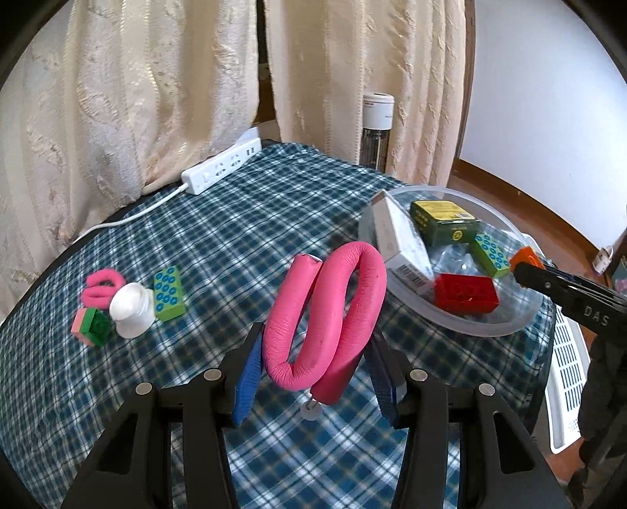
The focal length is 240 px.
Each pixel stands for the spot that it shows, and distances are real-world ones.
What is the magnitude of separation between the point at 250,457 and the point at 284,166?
444 millimetres

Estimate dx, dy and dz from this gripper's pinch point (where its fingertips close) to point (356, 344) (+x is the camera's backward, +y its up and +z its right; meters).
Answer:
(0.033, 0.002, 0.018)

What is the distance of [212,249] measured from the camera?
0.897 feet

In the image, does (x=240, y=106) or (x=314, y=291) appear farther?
(x=240, y=106)

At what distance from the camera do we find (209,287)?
0.233 metres

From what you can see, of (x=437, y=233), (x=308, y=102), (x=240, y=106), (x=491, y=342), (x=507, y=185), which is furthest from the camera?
(x=507, y=185)

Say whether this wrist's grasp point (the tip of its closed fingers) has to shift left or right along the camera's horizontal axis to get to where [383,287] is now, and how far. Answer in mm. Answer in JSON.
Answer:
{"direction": "right", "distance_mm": 31}

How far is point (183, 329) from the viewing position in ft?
0.654

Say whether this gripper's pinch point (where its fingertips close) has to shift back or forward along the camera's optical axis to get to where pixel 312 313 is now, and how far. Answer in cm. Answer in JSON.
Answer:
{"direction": "back", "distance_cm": 2.9}

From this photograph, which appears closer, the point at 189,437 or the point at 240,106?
the point at 189,437

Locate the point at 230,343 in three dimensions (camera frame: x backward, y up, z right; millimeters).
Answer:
(-191, -67, -72)

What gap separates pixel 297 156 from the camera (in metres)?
0.456

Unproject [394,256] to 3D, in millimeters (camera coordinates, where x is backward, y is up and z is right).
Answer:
(-185, 7, 63)

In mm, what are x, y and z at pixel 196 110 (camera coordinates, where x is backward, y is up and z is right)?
(-340, 287, -218)

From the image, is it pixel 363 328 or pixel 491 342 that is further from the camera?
pixel 491 342

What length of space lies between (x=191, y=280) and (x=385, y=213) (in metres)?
0.214

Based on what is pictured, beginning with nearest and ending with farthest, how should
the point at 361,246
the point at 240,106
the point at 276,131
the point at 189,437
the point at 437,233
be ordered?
the point at 189,437 → the point at 361,246 → the point at 437,233 → the point at 240,106 → the point at 276,131

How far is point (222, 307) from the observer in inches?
8.51

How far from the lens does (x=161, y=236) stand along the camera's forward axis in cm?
30.0

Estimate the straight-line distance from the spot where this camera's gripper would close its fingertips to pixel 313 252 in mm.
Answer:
139

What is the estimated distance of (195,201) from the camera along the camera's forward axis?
360 millimetres

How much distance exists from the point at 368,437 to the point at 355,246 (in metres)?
0.132

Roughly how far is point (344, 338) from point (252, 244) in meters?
0.203

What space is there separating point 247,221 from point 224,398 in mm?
266

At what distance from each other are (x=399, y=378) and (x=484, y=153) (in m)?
2.627

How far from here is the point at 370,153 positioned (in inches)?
24.61

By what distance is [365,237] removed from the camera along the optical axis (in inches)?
8.89
